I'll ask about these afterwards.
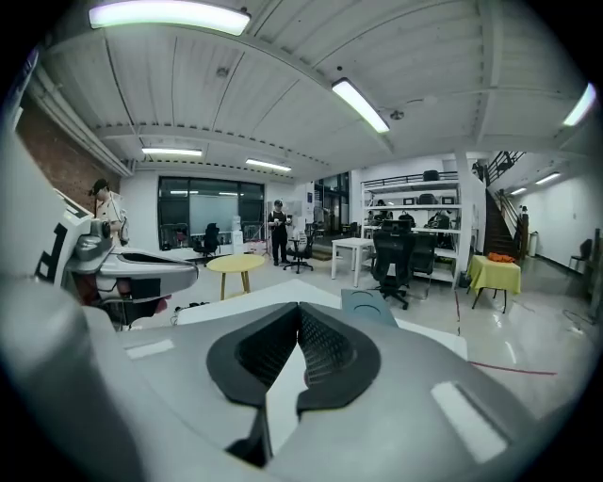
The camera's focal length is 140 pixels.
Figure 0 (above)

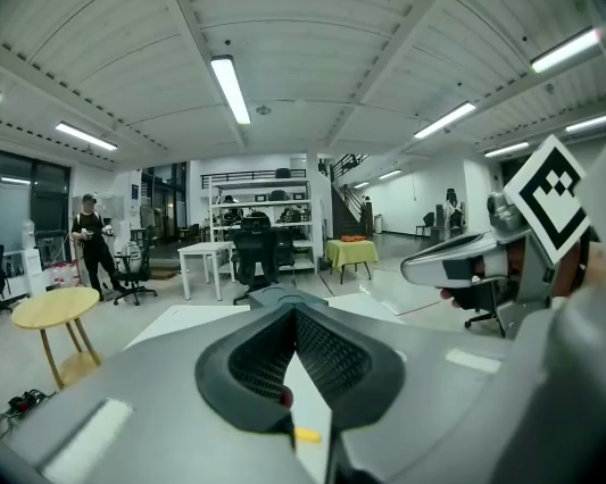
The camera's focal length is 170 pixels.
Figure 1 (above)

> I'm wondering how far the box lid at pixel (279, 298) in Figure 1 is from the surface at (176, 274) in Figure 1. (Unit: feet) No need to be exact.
12 ft
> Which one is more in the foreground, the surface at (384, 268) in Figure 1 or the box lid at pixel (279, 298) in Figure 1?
the box lid at pixel (279, 298) in Figure 1
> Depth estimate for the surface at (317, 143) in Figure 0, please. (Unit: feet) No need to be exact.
9 ft
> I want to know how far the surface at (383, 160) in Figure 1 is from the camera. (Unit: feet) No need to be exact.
15 ft
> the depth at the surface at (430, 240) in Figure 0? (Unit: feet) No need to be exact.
5 ft
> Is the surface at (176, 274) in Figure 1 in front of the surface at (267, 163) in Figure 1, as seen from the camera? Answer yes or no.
yes
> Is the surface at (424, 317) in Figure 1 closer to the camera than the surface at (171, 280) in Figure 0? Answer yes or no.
no
